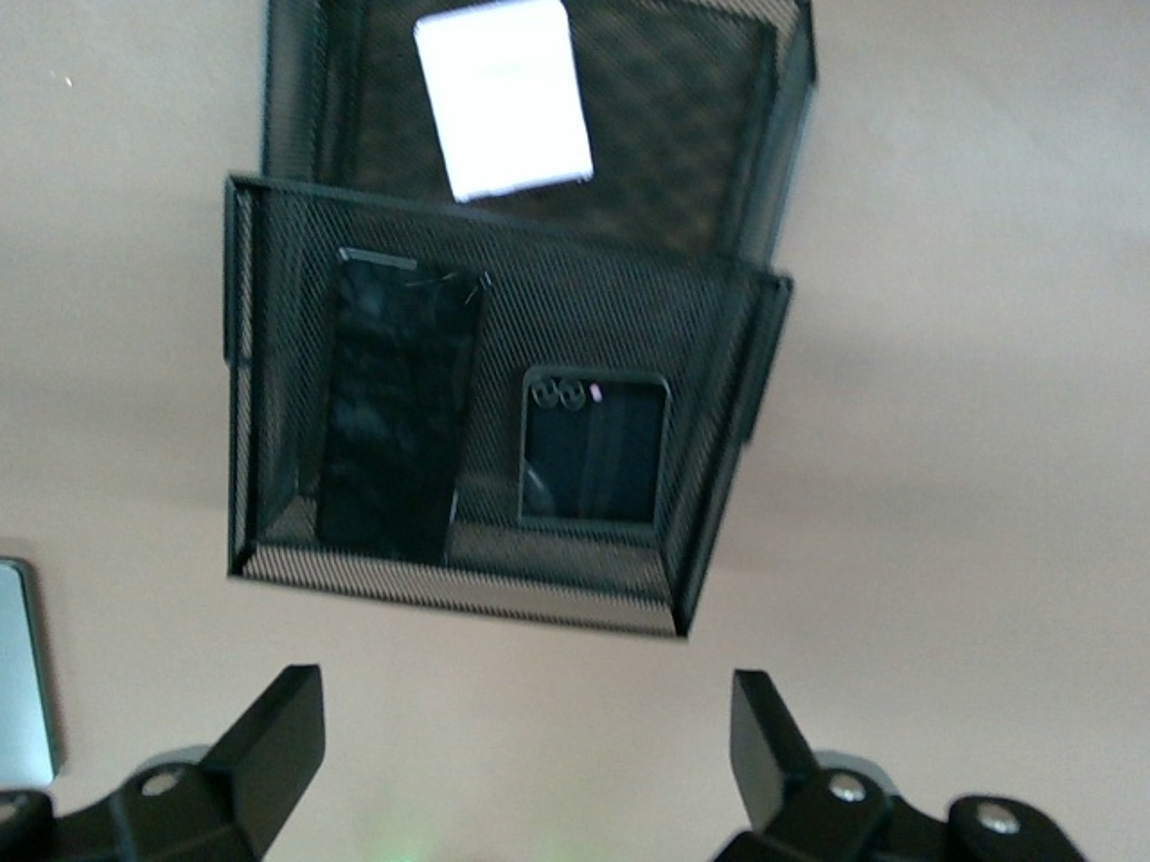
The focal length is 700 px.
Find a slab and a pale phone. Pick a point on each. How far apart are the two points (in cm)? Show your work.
Slab: at (398, 404), depth: about 34.5 cm
Pale phone: at (505, 99), depth: about 34.7 cm
Offset in the image plane: about 16.2 cm
Depth offset = 34.7 - 34.5 = 0.2 cm
Straight-line distance = sqrt(offset in the image plane^2 + depth offset^2) = sqrt(16.2^2 + 0.2^2) = 16.2 cm
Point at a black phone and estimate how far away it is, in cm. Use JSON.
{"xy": [593, 451], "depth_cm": 35.2}
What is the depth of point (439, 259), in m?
0.323
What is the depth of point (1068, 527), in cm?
53.3
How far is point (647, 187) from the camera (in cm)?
44.1
